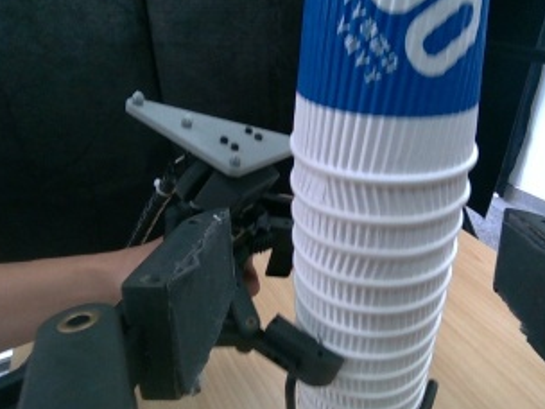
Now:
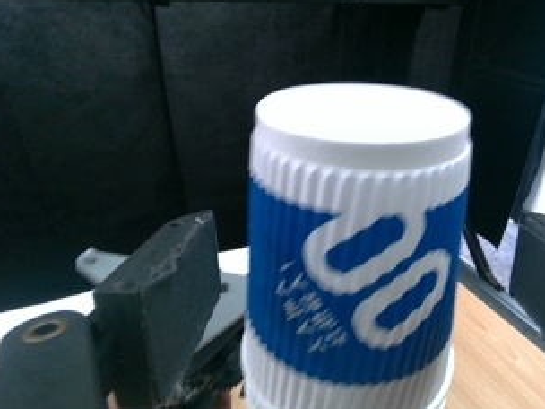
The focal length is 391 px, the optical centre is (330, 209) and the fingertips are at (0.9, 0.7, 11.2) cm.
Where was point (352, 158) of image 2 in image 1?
out of view
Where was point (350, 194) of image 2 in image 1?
out of view
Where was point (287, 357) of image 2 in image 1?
[343, 102]
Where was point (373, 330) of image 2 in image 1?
[421, 54]
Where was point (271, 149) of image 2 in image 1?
out of view
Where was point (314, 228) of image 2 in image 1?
out of view
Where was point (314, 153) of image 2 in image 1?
out of view
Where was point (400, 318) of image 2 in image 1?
[442, 45]
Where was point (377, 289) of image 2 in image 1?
[426, 7]
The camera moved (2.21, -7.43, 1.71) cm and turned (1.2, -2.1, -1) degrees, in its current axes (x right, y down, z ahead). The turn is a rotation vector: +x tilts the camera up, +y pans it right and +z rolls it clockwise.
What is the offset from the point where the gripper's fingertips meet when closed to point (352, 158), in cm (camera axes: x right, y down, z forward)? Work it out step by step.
In image 1: out of view, so can't triangulate
Estimated depth ~ 9.4 cm
Right of the camera = (x - centre x) * depth / focal length = (352 - 330) * 9.4 / 391 = 0.5 cm
Down from the camera = (y - centre y) * depth / focal length = (158 - 209) * 9.4 / 391 = -1.2 cm
Offset = (right, down, depth) - fingertips = (0.5, -1.2, 9.4) - (0.9, 0.7, 11.2) = (-0.4, -1.9, -1.8) cm
Is that point where the fingertips would close? no
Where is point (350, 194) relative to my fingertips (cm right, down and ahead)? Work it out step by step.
In image 1: out of view, so can't triangulate
Estimated depth ~ 9.5 cm
Right of the camera = (x - centre x) * depth / focal length = (350 - 330) * 9.5 / 391 = 0.5 cm
Down from the camera = (y - centre y) * depth / focal length = (194 - 209) * 9.5 / 391 = -0.4 cm
Offset = (right, down, depth) - fingertips = (0.5, -0.4, 9.5) - (0.9, 0.7, 11.2) = (-0.4, -1.1, -1.7) cm
Is that point where the fingertips would close? maybe
